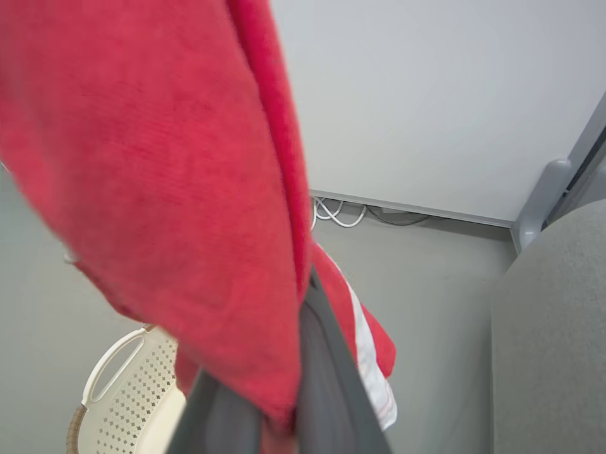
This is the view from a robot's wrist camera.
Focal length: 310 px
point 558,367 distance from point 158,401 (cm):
52
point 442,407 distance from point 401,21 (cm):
63
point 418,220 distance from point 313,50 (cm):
48
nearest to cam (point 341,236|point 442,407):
point 442,407
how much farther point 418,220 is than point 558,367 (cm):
51
